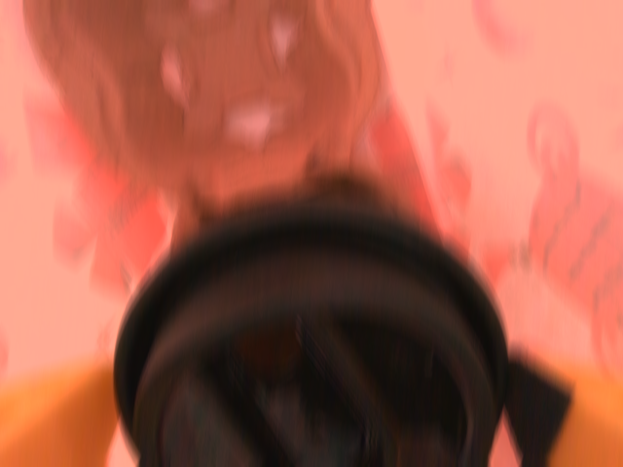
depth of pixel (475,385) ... 8.0 cm
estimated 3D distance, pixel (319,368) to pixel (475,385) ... 3.3 cm
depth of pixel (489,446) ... 8.7 cm
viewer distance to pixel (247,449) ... 8.6 cm
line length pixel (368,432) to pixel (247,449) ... 2.9 cm
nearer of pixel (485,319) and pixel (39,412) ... Pixel (39,412)
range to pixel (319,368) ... 8.6 cm
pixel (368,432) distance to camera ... 9.1 cm
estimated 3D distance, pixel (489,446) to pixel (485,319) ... 2.9 cm
